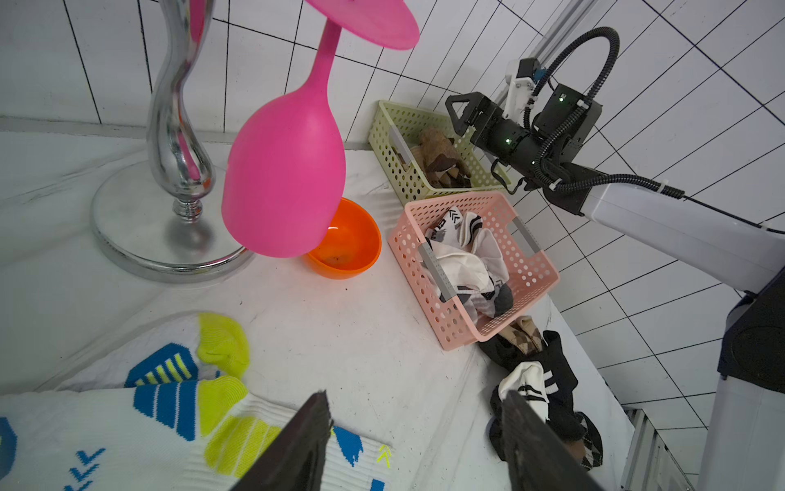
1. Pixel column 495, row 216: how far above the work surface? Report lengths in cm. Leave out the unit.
4.4
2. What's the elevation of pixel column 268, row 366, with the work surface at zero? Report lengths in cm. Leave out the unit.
0.0
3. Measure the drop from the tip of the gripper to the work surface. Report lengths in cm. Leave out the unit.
23.7
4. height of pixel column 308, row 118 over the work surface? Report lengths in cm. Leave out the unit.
22.7
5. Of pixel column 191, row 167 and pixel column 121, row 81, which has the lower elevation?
pixel column 121, row 81
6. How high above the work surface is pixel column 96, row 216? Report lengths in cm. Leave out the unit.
1.9
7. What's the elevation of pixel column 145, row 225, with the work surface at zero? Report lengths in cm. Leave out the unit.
2.1
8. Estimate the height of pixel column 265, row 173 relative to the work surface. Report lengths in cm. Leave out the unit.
19.0
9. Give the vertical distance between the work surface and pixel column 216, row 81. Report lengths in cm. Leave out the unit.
5.1
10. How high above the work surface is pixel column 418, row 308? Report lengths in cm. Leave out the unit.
0.0
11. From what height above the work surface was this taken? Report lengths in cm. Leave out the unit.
32.9
